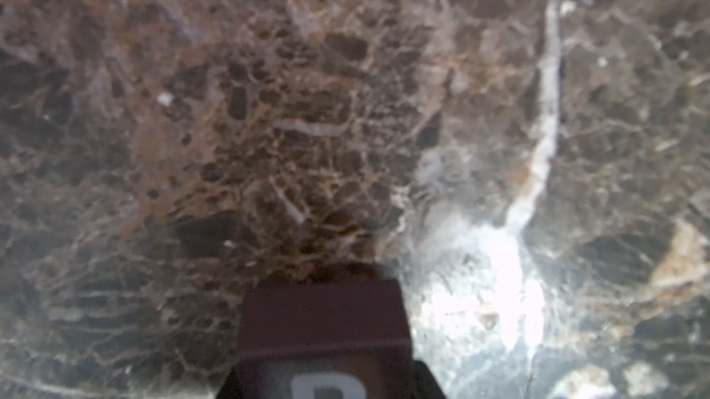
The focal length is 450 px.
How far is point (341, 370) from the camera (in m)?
0.08
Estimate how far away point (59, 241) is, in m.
0.09
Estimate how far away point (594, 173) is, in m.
0.09
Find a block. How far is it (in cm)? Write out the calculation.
Pixel: (323, 368)
Edge pixels: (237, 375), (412, 363)
Apparent size = √((412 - 237)² + (375 - 363)²) = 175 px
True size ≈ 3.1 cm
Distance from the camera = focal length · true size / apparent size = 450 · 3.1 / 175 = 8.0 cm
